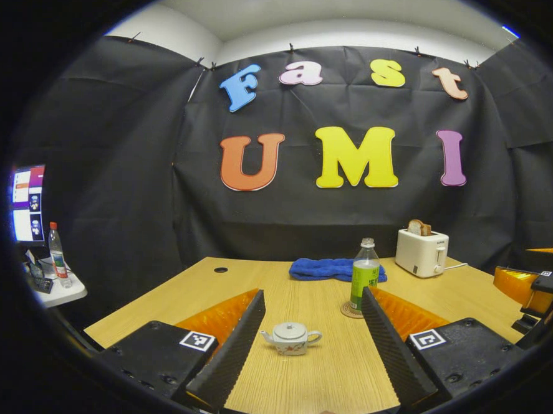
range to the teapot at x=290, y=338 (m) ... 0.249
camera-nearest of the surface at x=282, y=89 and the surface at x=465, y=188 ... surface at x=465, y=188
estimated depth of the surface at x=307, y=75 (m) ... 0.813
